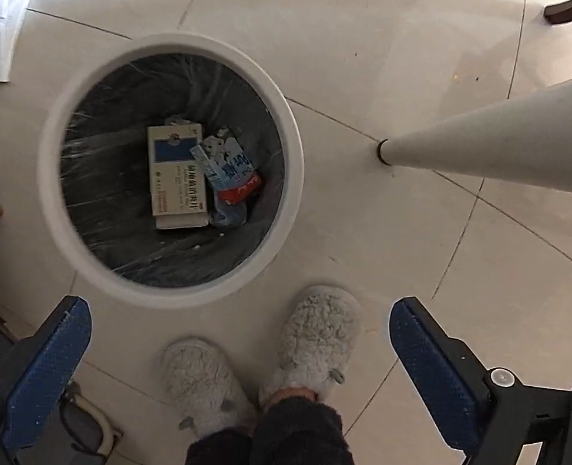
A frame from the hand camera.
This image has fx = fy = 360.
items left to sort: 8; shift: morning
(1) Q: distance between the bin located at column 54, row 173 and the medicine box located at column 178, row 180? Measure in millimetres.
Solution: approx. 179mm
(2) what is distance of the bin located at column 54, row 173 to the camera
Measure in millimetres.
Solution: approx. 301mm
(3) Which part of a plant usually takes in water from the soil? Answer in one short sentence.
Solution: The roots usually take in water from the soil.
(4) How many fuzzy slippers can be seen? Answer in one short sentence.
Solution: There are two fuzzy slippers.
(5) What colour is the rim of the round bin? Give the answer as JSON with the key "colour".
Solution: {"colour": "white"}
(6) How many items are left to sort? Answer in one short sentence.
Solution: There are 8 items left to sort.
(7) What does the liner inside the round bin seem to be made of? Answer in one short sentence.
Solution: It seems to be made of thin plastic.
